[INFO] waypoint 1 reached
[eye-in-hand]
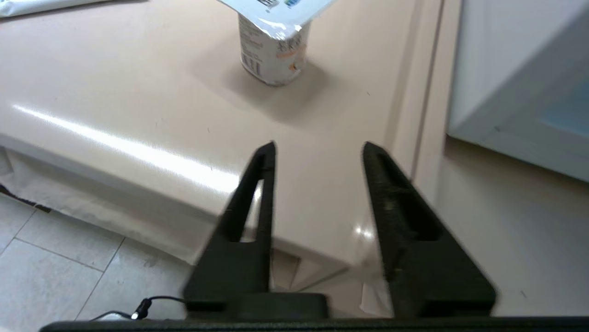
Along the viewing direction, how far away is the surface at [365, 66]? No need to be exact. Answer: approx. 243 mm
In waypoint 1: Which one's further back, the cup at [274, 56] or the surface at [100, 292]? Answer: the surface at [100, 292]
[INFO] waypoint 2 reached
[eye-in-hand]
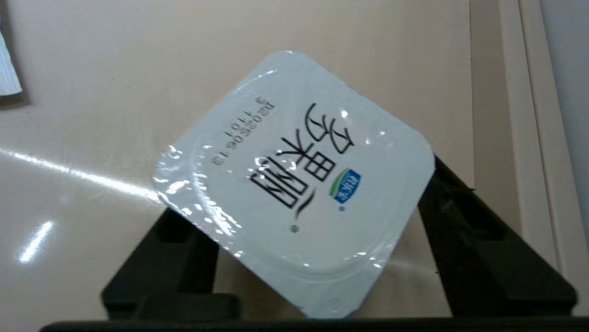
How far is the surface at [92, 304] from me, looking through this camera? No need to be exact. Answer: approx. 110 mm
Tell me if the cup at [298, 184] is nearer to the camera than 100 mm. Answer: yes
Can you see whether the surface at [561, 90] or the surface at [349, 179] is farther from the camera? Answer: the surface at [561, 90]
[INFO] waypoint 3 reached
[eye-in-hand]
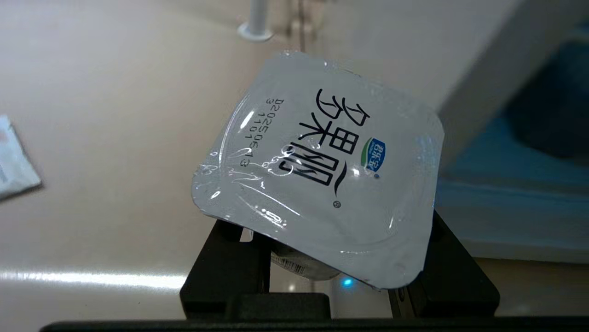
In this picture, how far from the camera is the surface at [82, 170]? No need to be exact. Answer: approx. 306 mm
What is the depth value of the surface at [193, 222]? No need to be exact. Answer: approx. 293 mm
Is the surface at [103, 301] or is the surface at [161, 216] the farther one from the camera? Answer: the surface at [161, 216]
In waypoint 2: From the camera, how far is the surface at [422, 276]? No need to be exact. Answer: approx. 134 mm
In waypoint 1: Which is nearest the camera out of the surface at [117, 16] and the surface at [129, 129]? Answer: the surface at [129, 129]
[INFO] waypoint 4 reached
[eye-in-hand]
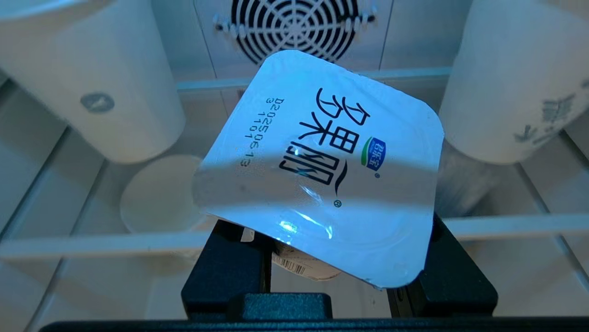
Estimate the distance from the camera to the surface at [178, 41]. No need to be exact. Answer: approx. 200 mm
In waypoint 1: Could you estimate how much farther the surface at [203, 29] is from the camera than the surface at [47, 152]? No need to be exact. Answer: approx. 56 mm
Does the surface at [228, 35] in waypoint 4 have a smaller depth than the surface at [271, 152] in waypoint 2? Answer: no
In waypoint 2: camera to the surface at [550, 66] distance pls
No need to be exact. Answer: approx. 174 mm
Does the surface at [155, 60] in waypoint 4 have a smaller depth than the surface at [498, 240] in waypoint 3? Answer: yes
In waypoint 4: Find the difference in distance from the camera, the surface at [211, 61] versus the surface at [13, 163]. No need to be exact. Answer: approx. 56 mm
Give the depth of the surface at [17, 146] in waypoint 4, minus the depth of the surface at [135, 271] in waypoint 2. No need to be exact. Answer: 90 mm
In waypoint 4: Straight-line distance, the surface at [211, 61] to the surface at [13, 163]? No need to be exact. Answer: approx. 127 mm
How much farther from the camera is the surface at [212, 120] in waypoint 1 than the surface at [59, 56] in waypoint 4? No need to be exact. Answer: 83 mm
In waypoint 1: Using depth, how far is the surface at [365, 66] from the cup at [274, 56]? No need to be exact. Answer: approx. 84 mm
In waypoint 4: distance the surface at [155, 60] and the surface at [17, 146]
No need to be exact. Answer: approx. 87 mm
